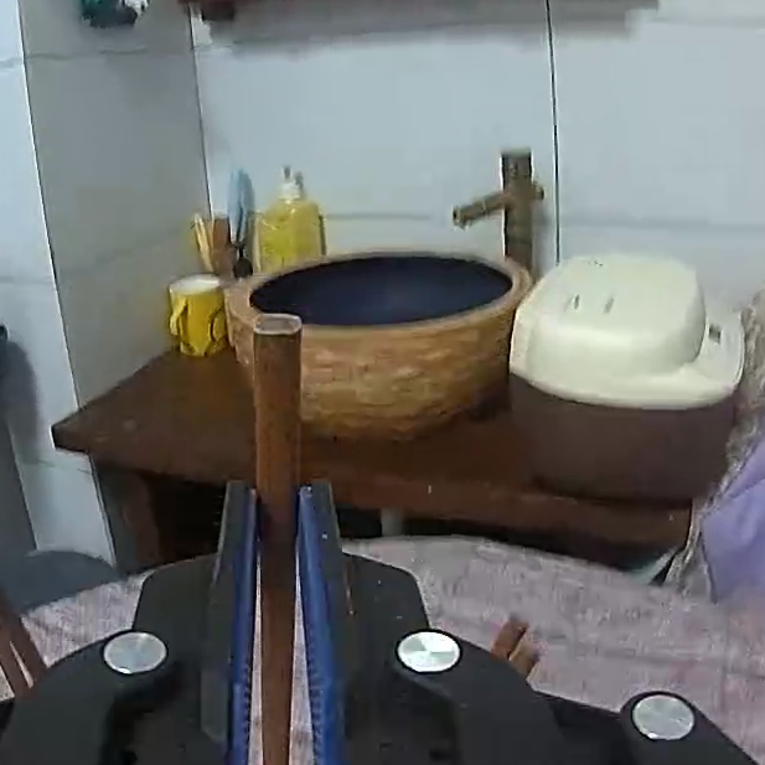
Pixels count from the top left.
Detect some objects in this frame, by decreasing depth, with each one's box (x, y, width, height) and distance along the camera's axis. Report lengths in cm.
- yellow soap bottle: [254, 169, 71, 104], 119.6 cm
- yellow mug: [169, 274, 59, 83], 119.3 cm
- brass faucet: [453, 149, 93, 126], 99.9 cm
- round wash basin: [228, 250, 304, 188], 78.6 cm
- white and brown container: [510, 255, 235, 247], 61.4 cm

